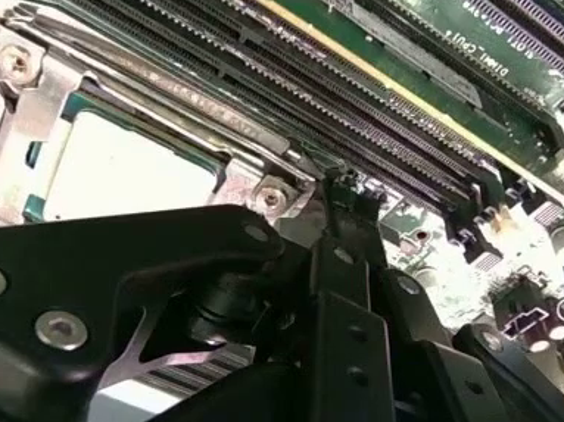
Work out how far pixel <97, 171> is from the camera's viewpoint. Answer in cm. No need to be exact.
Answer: roughly 15 centimeters
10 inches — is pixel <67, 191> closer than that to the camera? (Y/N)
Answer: Y
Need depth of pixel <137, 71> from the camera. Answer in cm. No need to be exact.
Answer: roughly 14 centimeters
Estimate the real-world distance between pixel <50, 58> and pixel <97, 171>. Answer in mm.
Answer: roughly 31 millimeters
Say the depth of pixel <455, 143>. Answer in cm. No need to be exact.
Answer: roughly 15 centimeters
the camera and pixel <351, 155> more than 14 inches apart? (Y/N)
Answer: N
